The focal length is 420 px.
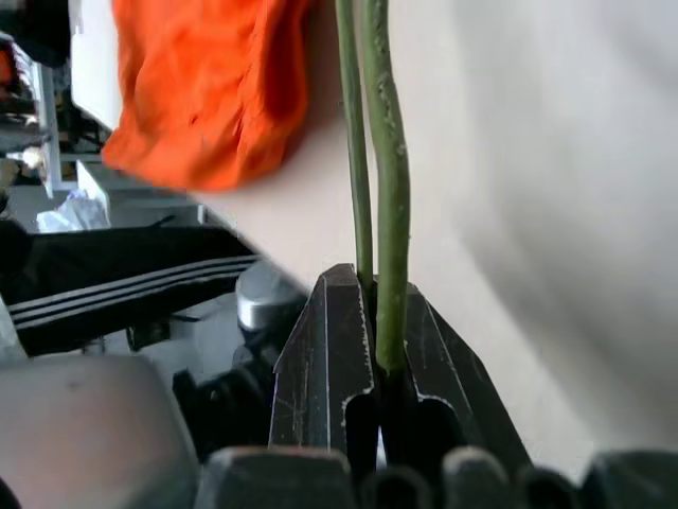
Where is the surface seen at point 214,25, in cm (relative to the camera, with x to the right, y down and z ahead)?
(-5.8, -11.1, 20.2)

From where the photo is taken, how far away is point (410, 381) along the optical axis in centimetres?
6.1

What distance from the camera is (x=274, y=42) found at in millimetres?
159

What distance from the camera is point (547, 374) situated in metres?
0.107

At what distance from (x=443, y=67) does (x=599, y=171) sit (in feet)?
0.174

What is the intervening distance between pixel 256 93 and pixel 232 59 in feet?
0.126

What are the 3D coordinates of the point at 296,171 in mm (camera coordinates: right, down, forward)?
(-16, -35, 180)

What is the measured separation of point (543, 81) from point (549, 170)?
21 mm

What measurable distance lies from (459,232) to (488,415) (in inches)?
2.86

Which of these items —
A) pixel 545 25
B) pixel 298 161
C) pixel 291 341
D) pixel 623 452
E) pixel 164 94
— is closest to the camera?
pixel 623 452

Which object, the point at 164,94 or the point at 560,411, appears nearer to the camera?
the point at 560,411

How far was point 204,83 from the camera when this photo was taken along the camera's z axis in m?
0.216

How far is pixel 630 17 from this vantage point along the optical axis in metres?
0.085

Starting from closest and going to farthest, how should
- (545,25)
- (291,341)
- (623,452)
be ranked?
1. (623,452)
2. (291,341)
3. (545,25)

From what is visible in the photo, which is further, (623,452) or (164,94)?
(164,94)

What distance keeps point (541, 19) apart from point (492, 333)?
0.081 m

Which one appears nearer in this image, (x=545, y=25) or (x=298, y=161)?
(x=545, y=25)

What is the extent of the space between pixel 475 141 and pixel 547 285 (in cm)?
4.3

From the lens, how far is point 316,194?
0.170 meters

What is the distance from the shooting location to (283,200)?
18.8 cm

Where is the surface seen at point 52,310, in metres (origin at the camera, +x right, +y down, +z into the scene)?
(-0.555, 0.112, 0.814)

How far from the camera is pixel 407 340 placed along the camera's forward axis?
6.6cm

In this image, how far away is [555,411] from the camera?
0.106 m
